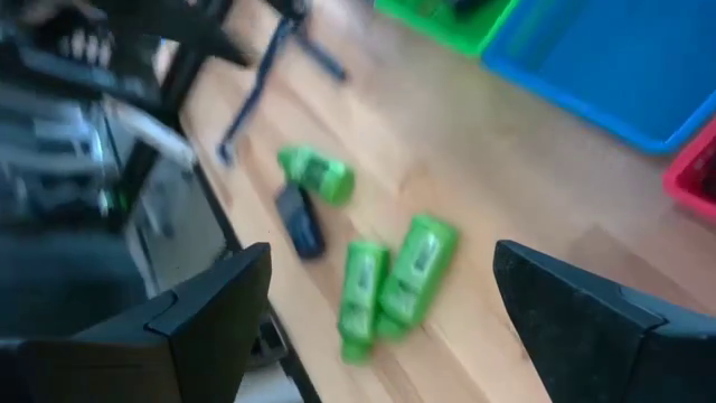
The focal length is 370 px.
How far vertically does the green packets at (398,274) sit from the gripper's forward line, in the gripper's own frame (meters)? -> 0.094 metres down.
How far in the gripper's pointing direction does the green packets at (398,274) lie beyond the fingertips (meters)? -> 0.143 metres.
The gripper must shift which way to line up with the green packets at (398,274), left or right? -> Right.
